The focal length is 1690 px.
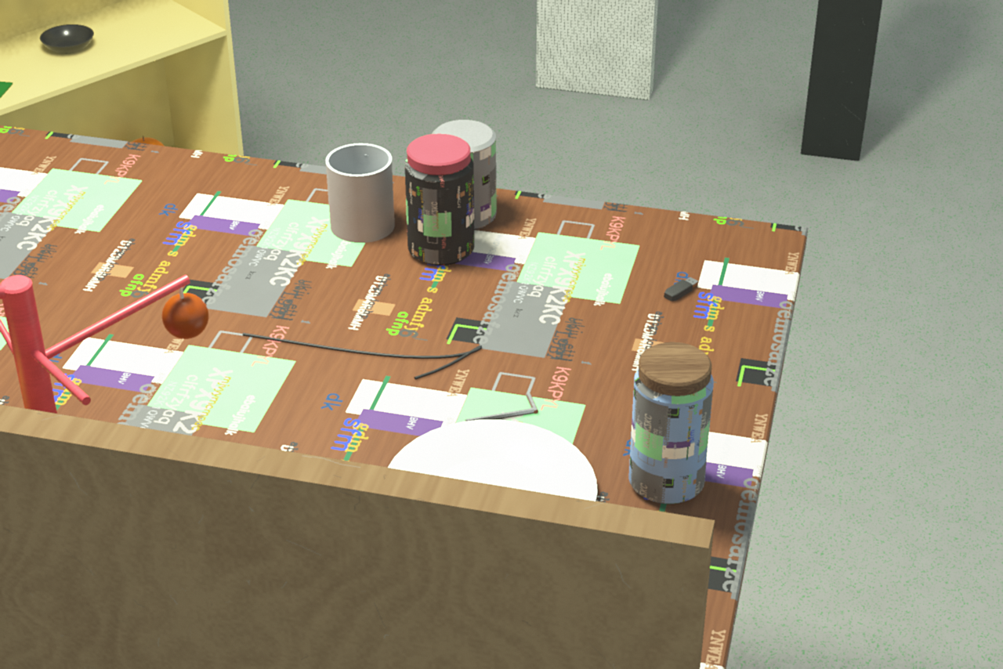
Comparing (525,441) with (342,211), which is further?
(342,211)

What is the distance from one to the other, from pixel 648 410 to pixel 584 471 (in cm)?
10.9

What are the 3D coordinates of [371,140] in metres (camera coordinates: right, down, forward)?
(-0.301, -0.450, 3.911)

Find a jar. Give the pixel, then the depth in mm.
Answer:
[439, 199], 1836 mm

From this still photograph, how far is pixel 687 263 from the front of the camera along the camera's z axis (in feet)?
6.22

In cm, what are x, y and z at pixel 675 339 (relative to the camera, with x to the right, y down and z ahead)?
(18.3, 0.5, 177.7)

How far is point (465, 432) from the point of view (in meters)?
1.63

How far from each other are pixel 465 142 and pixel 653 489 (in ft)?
1.64

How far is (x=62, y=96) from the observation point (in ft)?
9.86

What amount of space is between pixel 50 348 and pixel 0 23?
1545 millimetres

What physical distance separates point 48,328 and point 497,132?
224.8cm

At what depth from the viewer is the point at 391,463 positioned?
62.41 inches

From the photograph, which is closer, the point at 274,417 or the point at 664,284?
the point at 274,417

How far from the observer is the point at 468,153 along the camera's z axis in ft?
6.03

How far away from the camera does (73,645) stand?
93.8cm

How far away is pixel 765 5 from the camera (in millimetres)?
4517

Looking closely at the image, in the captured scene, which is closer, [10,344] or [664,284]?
[10,344]

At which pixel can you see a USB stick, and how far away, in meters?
(680, 289), 1.837 meters

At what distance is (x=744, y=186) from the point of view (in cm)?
373.9
